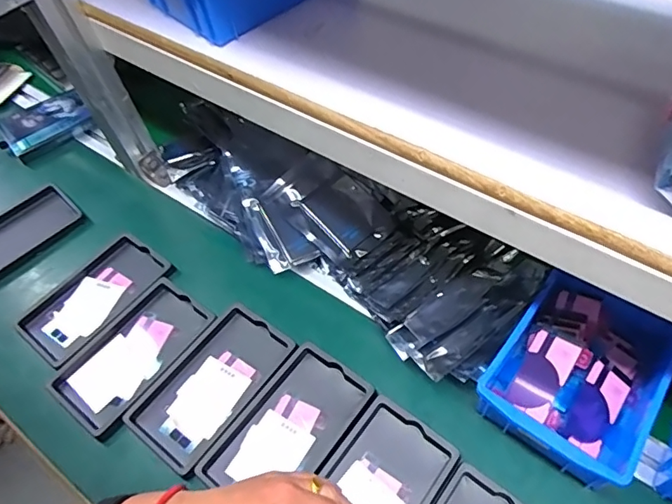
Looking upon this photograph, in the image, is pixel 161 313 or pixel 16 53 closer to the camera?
pixel 161 313

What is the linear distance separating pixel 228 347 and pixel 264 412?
0.085 metres

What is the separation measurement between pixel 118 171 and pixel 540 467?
64.2cm

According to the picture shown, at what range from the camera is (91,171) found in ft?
2.415

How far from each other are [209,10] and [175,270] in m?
0.295

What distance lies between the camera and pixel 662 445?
0.443 metres

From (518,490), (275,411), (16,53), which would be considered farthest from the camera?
(16,53)

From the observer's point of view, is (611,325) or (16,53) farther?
(16,53)

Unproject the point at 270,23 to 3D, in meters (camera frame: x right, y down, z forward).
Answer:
(-0.062, -0.219, 0.487)

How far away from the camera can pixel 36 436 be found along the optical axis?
510mm

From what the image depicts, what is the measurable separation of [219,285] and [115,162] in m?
0.283

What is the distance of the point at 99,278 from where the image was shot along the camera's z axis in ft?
2.020

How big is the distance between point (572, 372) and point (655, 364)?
8.5 centimetres

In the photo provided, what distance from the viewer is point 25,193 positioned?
2.299ft

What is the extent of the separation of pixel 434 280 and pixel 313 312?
0.138 m

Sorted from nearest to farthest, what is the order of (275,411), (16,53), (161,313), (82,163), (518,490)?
(518,490) → (275,411) → (161,313) → (82,163) → (16,53)

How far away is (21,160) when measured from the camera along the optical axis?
2.420 ft

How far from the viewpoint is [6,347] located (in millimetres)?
589

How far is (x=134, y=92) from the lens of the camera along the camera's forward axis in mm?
904

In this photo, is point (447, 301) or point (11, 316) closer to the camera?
point (447, 301)

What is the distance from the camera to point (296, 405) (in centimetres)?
49.8

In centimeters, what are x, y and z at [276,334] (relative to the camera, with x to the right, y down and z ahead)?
(-6.2, 8.7, 54.1)

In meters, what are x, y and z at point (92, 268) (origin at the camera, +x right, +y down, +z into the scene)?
(-0.288, 0.020, 0.621)
